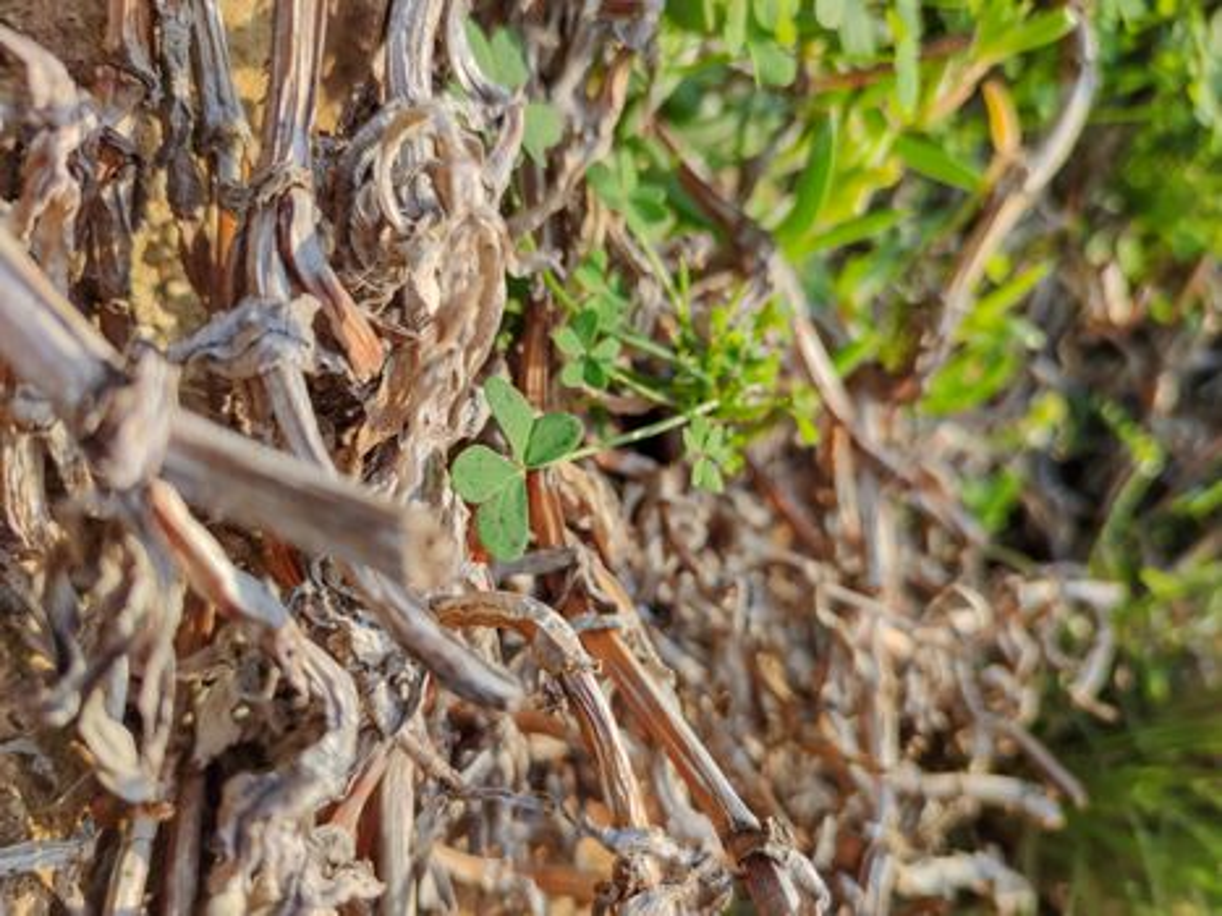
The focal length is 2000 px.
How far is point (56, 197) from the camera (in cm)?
25.5
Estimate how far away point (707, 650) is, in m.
0.35
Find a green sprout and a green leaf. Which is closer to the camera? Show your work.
Green sprout: at (511, 472), depth ≈ 29.3 cm
Green leaf: at (812, 184), depth ≈ 35.8 cm
Comparison: 29.3 < 35.8
Closer to the camera: green sprout
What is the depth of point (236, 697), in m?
0.27
